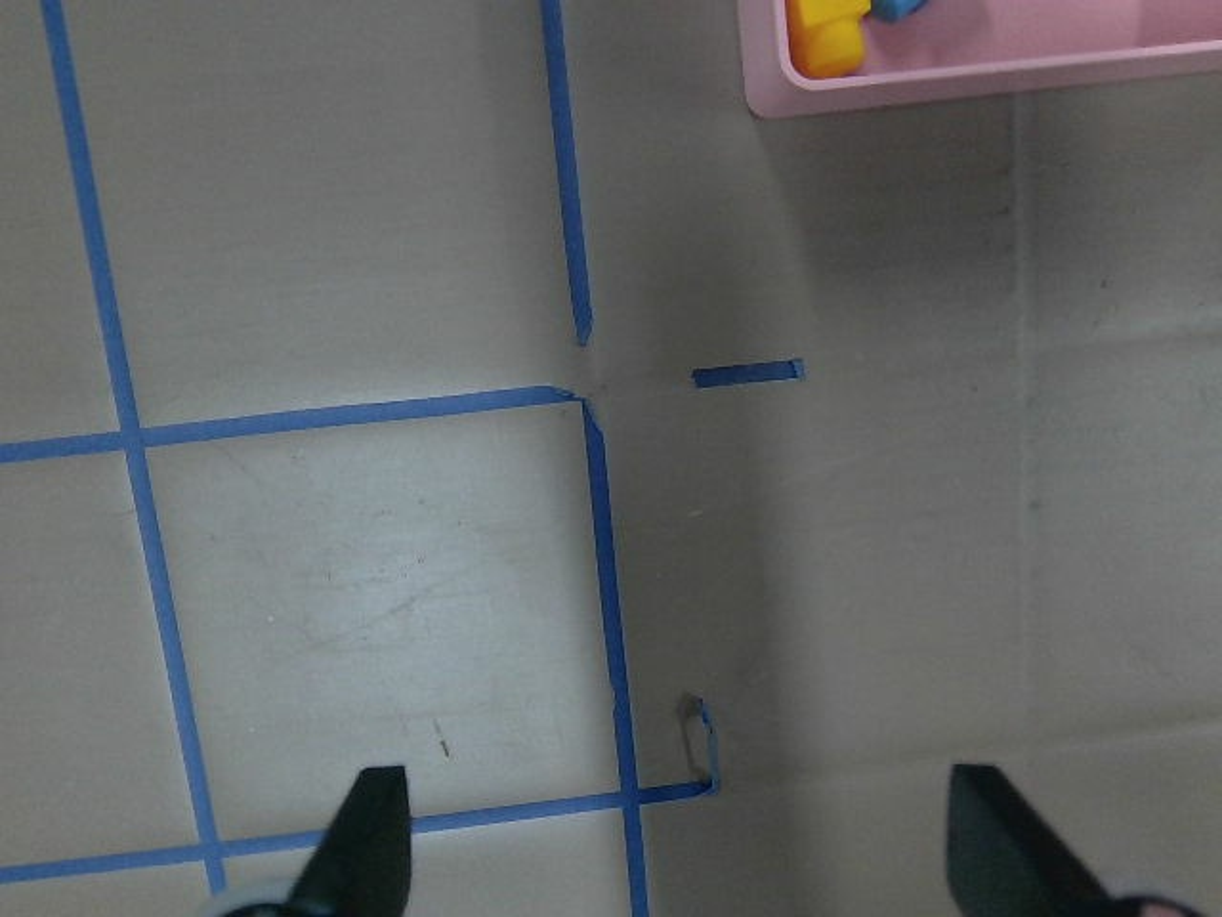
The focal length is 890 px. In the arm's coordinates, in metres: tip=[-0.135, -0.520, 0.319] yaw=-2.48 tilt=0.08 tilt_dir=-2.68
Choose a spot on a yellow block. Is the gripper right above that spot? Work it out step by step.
Yellow block: pixel (831, 37)
Spot straight below the gripper: (597, 491)
Offset right in the picture ≈ 0.106 m
Offset up in the picture ≈ 0.213 m
Picture right, in the arm's axes = (cos(yaw), sin(yaw)) = (cos(-2.48), sin(-2.48)) = (-0.789, -0.614)
Picture up, in the arm's axes = (-sin(yaw), cos(yaw)) = (0.614, -0.789)
Move = offset right · picture right + offset up · picture up = 0.106 · (-0.789, -0.614) + 0.213 · (0.614, -0.789) = (0.047, -0.233) m
New position = tip + move = (-0.135, -0.520) + (0.047, -0.233) = (-0.088, -0.753) m
Length of the move = √(0.047² + (-0.233)²) = 0.238 m
Lined up (within 0.02 m)? 0.238 ≥ 0.02, so no
